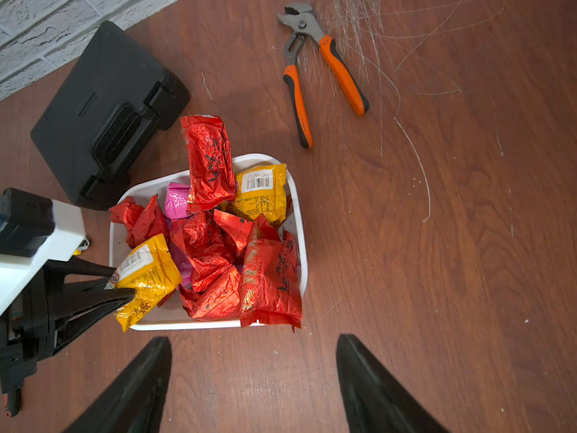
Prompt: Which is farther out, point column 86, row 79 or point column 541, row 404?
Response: Out of point column 86, row 79 and point column 541, row 404, the one further from the camera is point column 86, row 79.

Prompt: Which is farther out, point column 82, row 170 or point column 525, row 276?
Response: Out of point column 82, row 170 and point column 525, row 276, the one further from the camera is point column 82, row 170.

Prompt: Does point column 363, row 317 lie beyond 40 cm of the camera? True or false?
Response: False.

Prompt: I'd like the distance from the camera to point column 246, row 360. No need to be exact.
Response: The camera sees point column 246, row 360 at a depth of 29 cm.

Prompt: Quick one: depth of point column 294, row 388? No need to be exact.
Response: Measured from the camera, point column 294, row 388 is 28 cm away.

